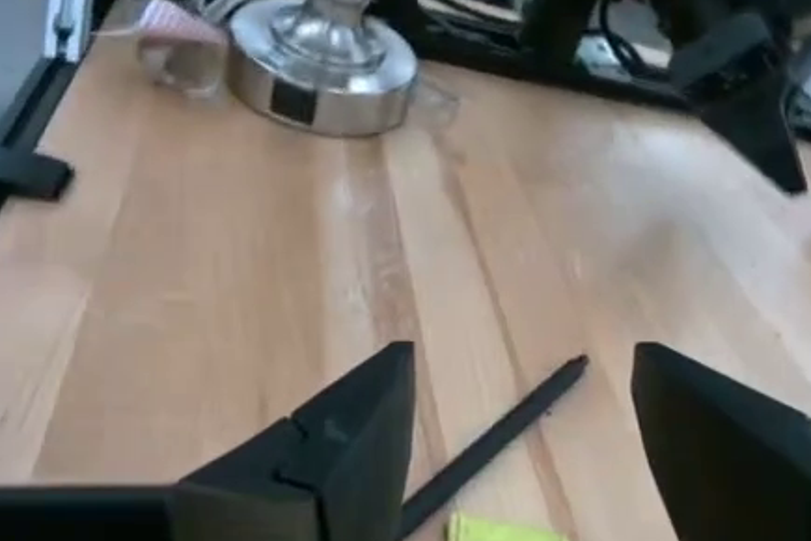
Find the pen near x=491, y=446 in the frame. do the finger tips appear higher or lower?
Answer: higher
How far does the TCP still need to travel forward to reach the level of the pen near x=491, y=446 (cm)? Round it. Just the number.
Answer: 11
